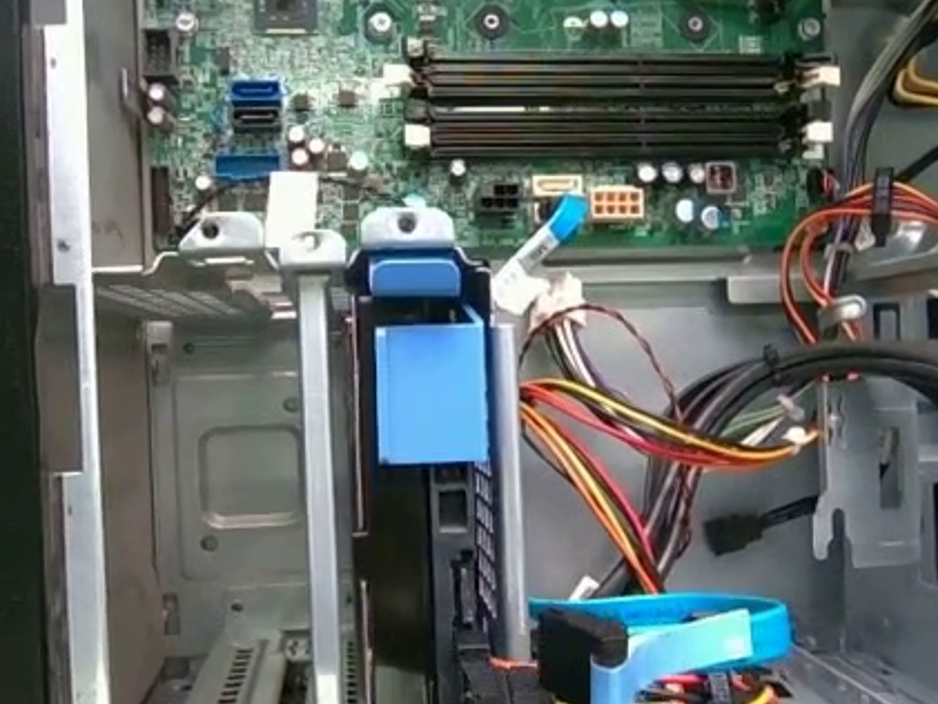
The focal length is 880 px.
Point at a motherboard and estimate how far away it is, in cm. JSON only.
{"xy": [399, 10], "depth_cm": 30.8}
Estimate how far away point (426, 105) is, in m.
0.295
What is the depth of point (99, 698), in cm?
15.1
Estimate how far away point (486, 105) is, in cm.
30.7
